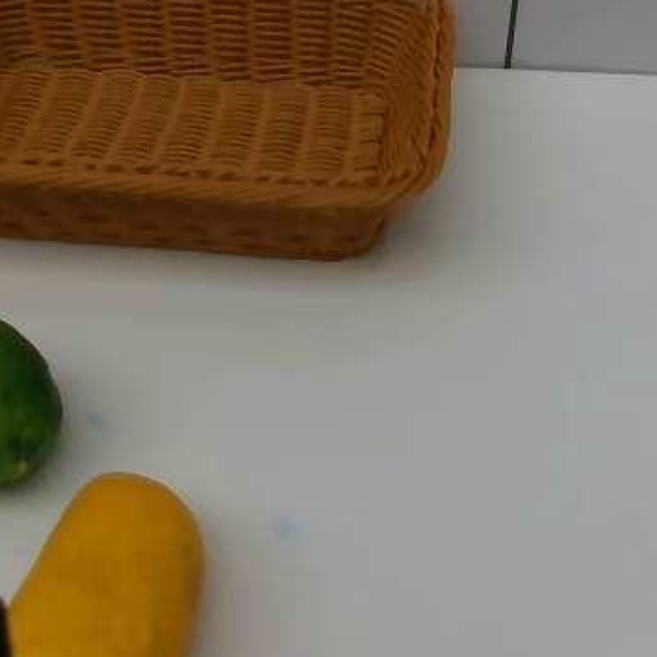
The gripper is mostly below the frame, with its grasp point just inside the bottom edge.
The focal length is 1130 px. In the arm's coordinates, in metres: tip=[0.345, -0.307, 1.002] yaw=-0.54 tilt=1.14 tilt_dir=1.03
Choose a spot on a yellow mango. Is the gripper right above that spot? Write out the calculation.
Yellow mango: at (103, 611)
Spot straight below the gripper: below the picture
Error right in the picture: about -0.079 m
Error up in the picture: about 0.128 m
Picture right, in the arm's axes = (cos(yaw), sin(yaw)) = (cos(-0.54), sin(-0.54)) = (0.858, -0.514)
Picture up, in the arm's axes = (-sin(yaw), cos(yaw)) = (0.514, 0.858)
Move = error right * picture right + error up * picture up = -0.079 * (0.858, -0.514) + 0.128 * (0.514, 0.858) = (-0.002, 0.150) m
Target = tip + move = (0.345, -0.307) + (-0.002, 0.150) = (0.343, -0.157) m
Distance to move = sqrt((-0.002)^2 + 0.150^2) = 0.150 m
Lined up (within 0.02 m)? 0.150 >= 0.02, so no
